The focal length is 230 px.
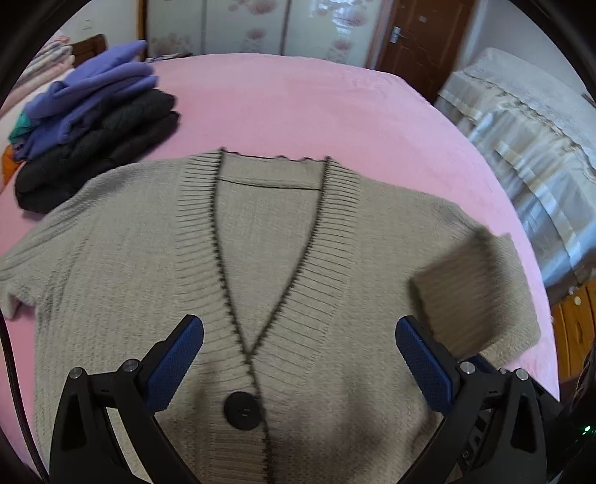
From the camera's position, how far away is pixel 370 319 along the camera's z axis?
0.181 metres

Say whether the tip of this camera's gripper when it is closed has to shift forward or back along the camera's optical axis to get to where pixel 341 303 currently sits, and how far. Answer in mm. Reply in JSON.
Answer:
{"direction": "forward", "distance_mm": 56}

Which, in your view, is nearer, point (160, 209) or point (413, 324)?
point (413, 324)

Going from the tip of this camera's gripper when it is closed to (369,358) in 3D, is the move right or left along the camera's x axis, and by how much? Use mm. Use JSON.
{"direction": "right", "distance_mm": 58}

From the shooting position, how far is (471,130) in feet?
2.815

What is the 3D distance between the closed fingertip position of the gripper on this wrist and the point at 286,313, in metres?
0.048

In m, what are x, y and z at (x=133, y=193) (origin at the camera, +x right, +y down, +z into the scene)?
(-0.196, -0.072, 0.217)

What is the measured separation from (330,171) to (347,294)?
16.2 centimetres

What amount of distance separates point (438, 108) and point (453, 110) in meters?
0.209

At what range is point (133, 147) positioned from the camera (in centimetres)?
25.1

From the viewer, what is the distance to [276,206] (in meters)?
0.238

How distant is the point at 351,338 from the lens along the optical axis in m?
0.171

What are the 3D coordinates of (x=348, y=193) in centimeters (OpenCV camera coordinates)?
(6.0, -7.1, 25.9)

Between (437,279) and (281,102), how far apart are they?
45.6 cm

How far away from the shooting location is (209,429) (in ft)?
0.381

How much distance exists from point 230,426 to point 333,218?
0.213 meters

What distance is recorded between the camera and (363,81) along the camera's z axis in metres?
0.687

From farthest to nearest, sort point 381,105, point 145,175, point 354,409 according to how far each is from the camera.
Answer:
point 381,105 → point 145,175 → point 354,409

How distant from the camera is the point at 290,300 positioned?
183mm

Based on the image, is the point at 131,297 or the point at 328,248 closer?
the point at 131,297

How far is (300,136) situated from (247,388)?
13.74 inches

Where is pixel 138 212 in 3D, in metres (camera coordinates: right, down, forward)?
(-0.174, -0.045, 0.205)

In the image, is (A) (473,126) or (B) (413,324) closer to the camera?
(B) (413,324)

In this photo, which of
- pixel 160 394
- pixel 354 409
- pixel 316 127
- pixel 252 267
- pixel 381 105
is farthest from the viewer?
pixel 381 105

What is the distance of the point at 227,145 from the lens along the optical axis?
0.997 ft

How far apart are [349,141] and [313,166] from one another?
12.0 centimetres

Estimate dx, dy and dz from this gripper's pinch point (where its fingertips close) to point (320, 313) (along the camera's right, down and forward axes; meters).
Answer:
(0.019, 0.014, 0.049)
